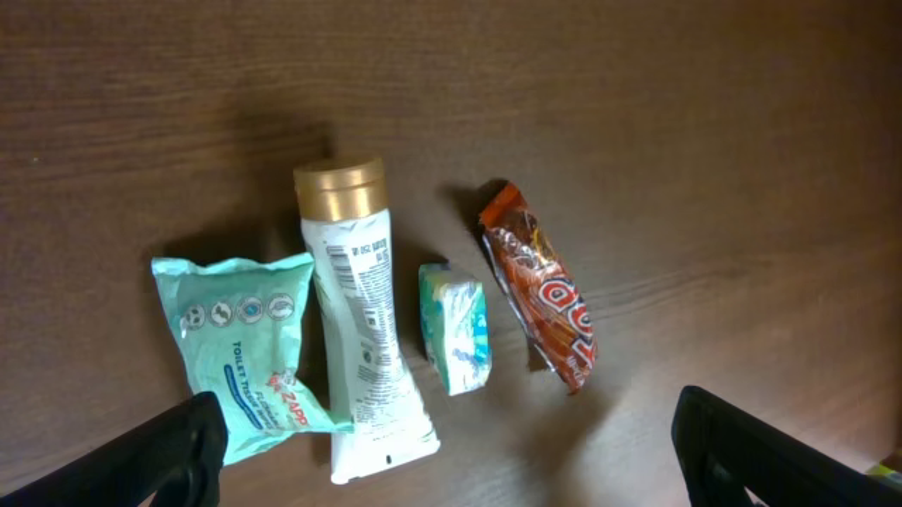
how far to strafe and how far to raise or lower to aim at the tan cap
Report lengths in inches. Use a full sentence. The in-plane displacement between the gripper axis and the tan cap amounts to 2.2 inches to the left and 0.1 inches up.
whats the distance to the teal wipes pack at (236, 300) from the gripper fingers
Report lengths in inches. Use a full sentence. Right now, the teal wipes pack at (236, 300) is 7.2 inches from the gripper tips.
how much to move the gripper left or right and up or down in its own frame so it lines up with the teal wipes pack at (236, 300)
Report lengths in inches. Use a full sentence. In the gripper's frame, pointing the fingers straight at the teal wipes pack at (236, 300) calls for a shift of 4.5 inches to the left and 2.2 inches down.
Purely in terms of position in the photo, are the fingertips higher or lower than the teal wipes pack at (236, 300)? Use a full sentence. In the photo, the fingertips appear lower than the teal wipes pack at (236, 300).
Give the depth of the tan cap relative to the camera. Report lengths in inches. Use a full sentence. The distance between the camera and the tan cap comes out to 9.2 inches.
